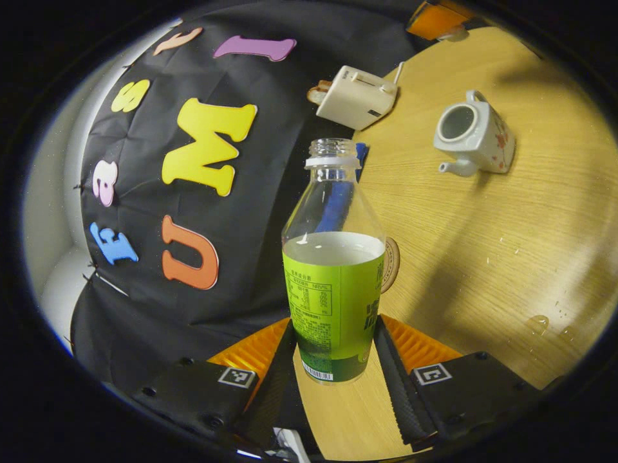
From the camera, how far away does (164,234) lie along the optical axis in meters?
0.636

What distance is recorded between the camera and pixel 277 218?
2.081ft

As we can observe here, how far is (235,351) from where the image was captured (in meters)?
0.088

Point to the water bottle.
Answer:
(333,283)

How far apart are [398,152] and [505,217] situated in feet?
0.843

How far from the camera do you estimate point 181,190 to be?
58.7 centimetres

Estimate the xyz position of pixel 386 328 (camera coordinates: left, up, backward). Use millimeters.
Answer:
(-46, -68, -107)

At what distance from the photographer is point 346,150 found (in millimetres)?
103

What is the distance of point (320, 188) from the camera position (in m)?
0.105

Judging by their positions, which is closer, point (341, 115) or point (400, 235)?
point (400, 235)

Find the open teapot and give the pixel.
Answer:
(472,134)

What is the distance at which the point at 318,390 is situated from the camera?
1.025 ft

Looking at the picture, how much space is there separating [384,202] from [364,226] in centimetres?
25.8

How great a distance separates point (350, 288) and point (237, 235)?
1.986ft

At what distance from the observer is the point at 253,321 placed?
30.34 inches

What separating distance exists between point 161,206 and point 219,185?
10.52 inches

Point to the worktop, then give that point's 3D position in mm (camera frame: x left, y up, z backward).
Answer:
(499,257), at (-155, -24, -113)

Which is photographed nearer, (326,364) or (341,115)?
(326,364)

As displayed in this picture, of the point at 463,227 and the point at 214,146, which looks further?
the point at 214,146

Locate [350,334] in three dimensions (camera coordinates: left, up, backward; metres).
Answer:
(-0.022, -0.065, -0.100)
